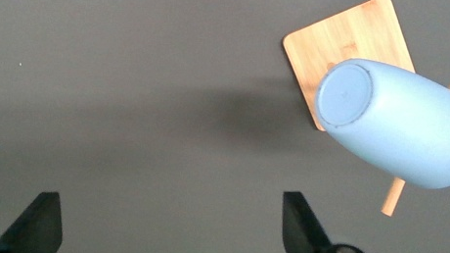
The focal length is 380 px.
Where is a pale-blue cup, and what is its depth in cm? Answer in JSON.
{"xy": [409, 126], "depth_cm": 23.2}
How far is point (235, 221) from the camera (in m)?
0.614
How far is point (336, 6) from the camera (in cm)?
53.3
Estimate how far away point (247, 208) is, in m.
0.608
